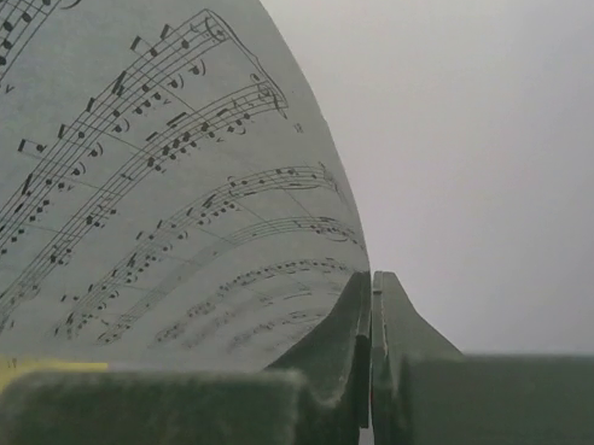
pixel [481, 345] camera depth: 0.27 m.
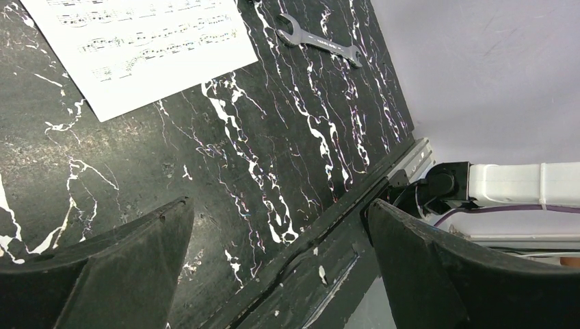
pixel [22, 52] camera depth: 0.21 m.
